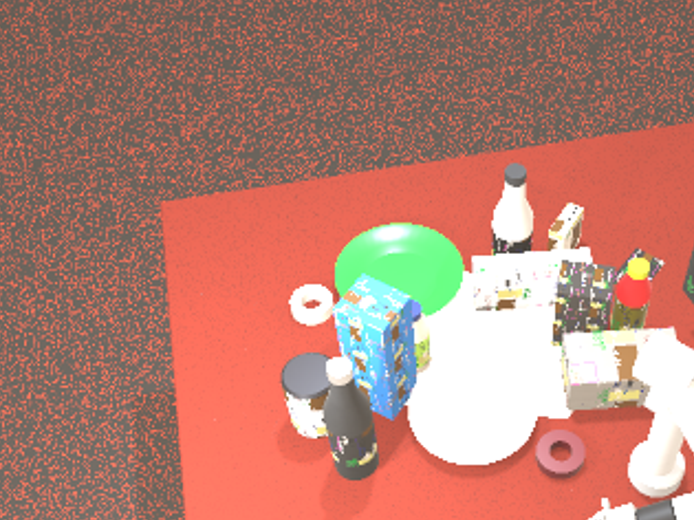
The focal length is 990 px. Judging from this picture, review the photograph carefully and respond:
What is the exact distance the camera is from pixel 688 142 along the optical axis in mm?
1710

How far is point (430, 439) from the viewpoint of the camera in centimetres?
136.2

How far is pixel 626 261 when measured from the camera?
5.080ft

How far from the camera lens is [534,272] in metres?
1.44

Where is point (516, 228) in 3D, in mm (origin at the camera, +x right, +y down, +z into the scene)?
(247, -48, 1426)

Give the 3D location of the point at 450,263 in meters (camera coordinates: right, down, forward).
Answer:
(0.165, 0.004, 1.560)

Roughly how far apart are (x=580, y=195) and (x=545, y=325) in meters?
0.28

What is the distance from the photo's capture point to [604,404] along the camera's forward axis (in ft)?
4.49

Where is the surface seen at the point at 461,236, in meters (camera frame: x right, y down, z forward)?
(0.189, -0.038, 1.614)

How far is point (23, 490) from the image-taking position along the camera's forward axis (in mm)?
2092

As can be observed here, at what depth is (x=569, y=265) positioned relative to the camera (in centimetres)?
139.0

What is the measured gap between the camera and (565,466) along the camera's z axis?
1.31m

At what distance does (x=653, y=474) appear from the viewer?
1.27m
